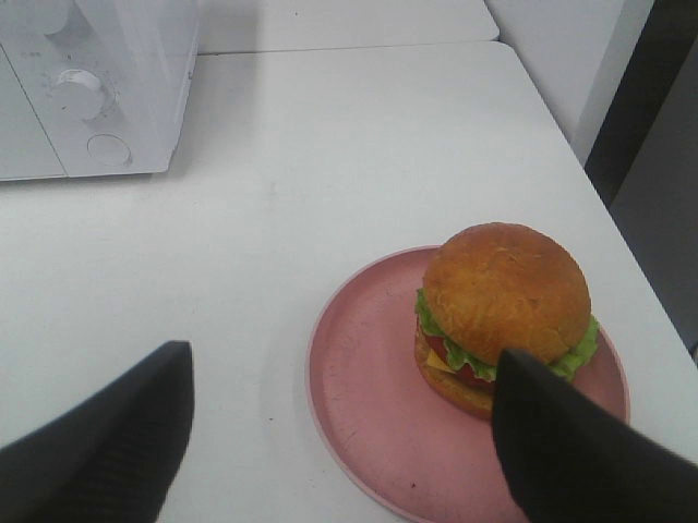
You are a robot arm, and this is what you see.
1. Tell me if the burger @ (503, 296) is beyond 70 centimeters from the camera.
no
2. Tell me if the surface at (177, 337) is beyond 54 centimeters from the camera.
no
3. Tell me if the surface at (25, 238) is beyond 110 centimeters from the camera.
no
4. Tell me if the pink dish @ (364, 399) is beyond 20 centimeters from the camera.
yes
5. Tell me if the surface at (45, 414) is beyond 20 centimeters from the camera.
yes
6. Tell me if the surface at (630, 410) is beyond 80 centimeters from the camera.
no
